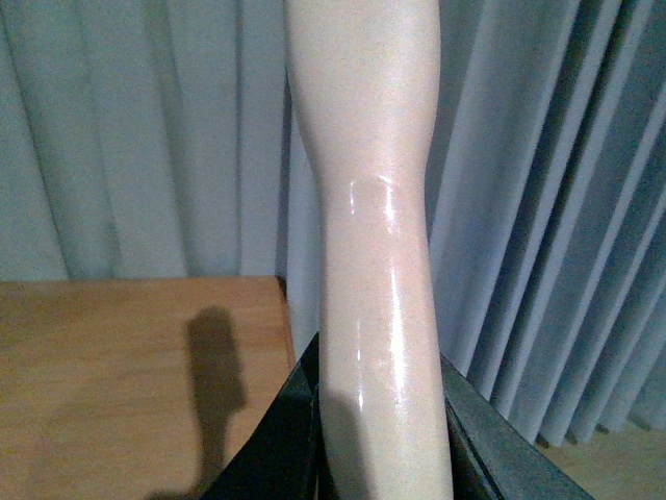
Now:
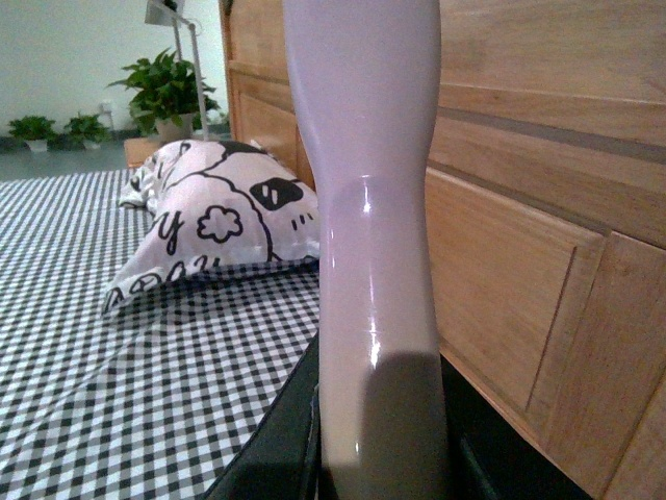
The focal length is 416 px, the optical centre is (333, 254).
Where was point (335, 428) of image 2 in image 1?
moved
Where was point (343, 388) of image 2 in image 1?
moved
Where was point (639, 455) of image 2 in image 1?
out of view
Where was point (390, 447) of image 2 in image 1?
moved
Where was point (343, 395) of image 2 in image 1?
moved
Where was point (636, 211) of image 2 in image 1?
out of view
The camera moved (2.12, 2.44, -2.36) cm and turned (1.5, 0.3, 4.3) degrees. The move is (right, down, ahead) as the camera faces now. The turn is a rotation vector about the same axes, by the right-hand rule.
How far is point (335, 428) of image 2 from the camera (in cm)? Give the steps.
Match in image 1: it moved, so can't triangulate
Depth ≈ 7.0 cm
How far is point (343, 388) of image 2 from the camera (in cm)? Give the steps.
Match in image 1: it moved, so can't triangulate
Depth ≈ 7.1 cm
